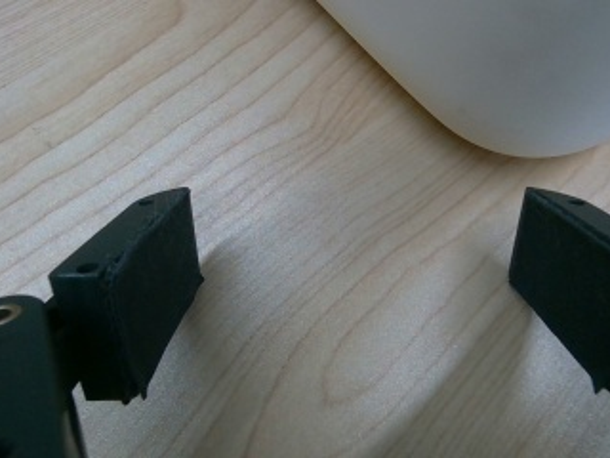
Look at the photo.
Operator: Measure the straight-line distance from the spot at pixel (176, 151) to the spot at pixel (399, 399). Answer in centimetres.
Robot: About 10 cm apart.
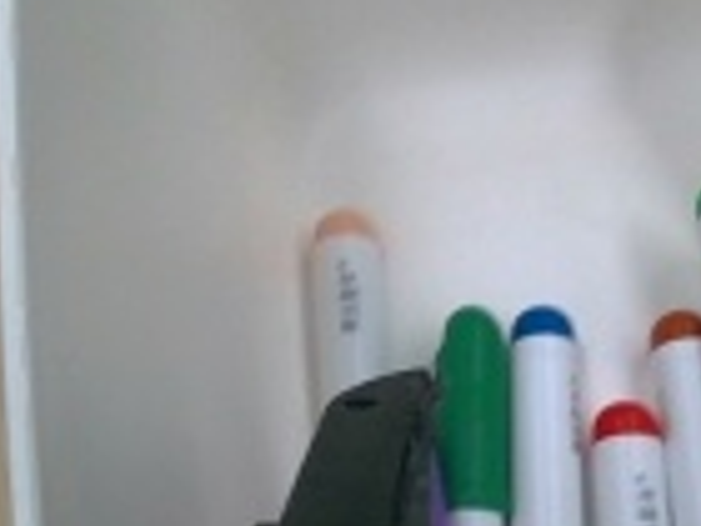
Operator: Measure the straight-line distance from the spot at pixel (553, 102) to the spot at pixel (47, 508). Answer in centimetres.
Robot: About 22 cm apart.
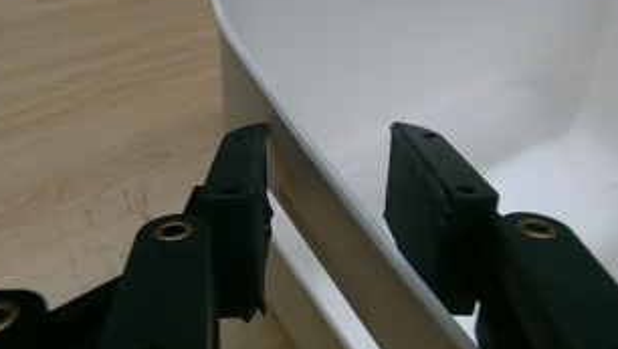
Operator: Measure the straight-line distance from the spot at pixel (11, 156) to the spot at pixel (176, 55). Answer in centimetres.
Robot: About 12 cm apart.
